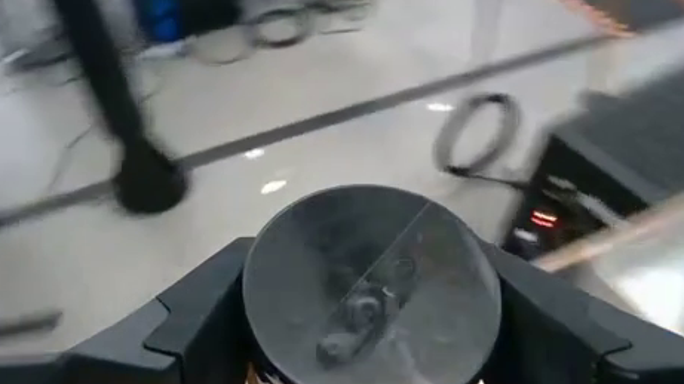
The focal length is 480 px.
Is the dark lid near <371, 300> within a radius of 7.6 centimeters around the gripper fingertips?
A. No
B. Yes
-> B
